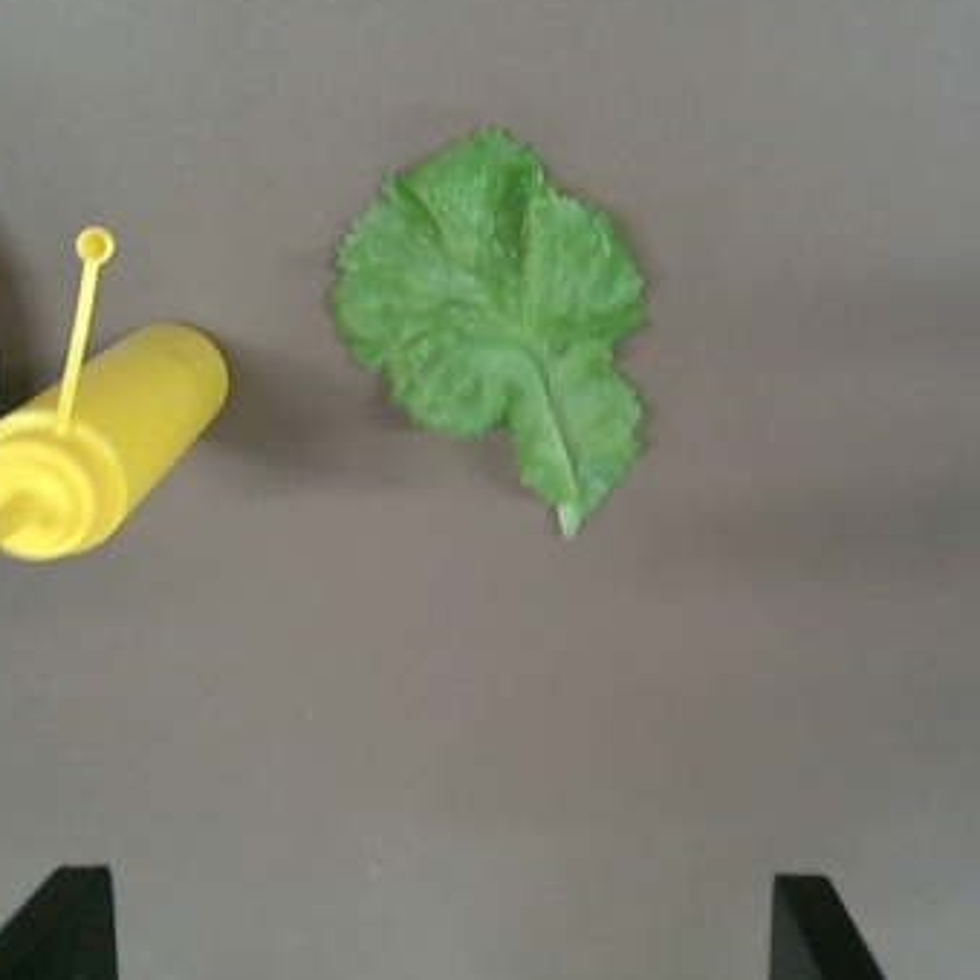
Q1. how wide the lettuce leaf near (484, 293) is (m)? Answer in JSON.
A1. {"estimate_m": 0.142}

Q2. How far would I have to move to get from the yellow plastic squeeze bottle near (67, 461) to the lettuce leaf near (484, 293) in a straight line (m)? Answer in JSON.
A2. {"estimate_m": 0.184}

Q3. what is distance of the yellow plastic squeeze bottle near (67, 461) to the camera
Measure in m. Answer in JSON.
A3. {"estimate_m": 0.332}

